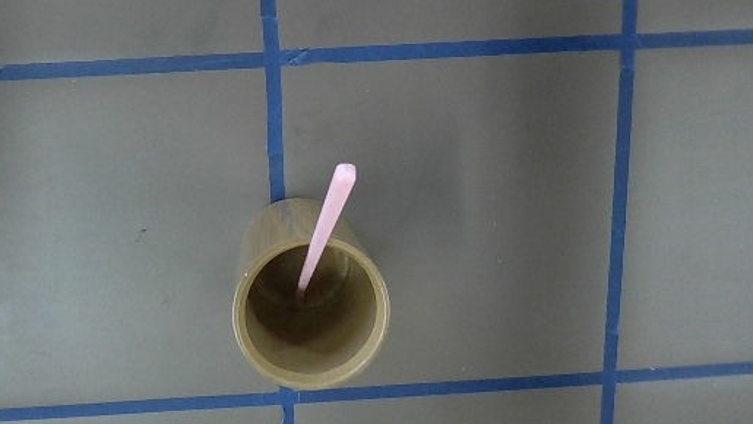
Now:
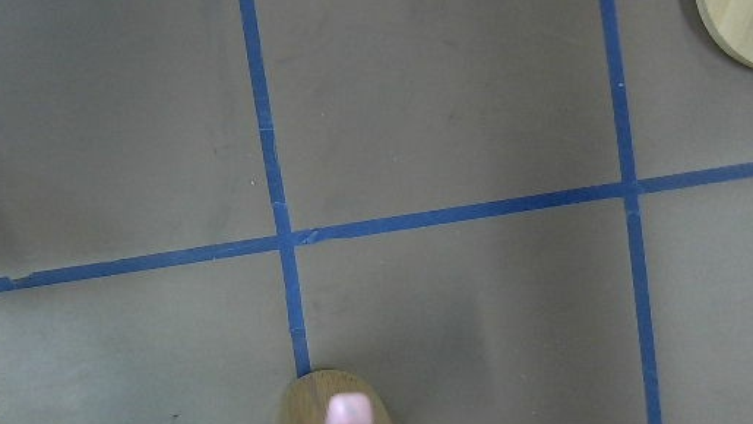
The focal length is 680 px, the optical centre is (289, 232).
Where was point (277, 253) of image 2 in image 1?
[262, 71]
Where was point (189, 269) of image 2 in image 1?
[169, 79]
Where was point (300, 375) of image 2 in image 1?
[273, 200]
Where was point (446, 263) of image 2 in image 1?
[433, 100]
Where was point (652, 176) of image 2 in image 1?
[652, 31]
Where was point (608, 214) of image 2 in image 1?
[602, 66]
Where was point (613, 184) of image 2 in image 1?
[612, 36]
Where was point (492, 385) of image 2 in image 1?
[462, 229]
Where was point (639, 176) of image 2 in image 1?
[639, 29]
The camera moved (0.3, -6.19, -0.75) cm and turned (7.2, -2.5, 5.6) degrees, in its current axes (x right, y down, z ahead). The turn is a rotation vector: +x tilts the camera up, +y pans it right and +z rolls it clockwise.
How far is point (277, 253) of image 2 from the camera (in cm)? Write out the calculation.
Match in image 1: (262, 71)
Lens distortion: small
Corrected for the turn = (262, 71) rotated by (-7.2, 2.5, -5.6) degrees = (281, 161)
Parallax in y = 161 − 253 = -92 px
Pixels from centre = 161 − 232 = -71 px
Depth = (focal length × move down − pixels from centre × move ahead) / parallax = (680 × (-6.19) − (-71) × (-0.75)) / (-92) = (-4209.2 − 53.25) / (-92) = -4262.45 / (-92) = 46.3 cm
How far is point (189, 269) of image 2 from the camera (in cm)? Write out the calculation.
Match in image 1: (169, 79)
Lens distortion: small
Corrected for the turn = (169, 79) rotated by (-7.2, 2.5, -5.6) degrees = (191, 178)
Parallax in y = 178 − 269 = -91 px
Pixels from centre = 178 − 232 = -54 px
Depth = (focal length × move down − pixels from centre × move ahead) / parallax = (680 × (-6.19) − (-54) × (-0.75)) / (-91) = (-4209.2 − 40.5) / (-91) = -4249.7 / (-91) = 46.7 cm
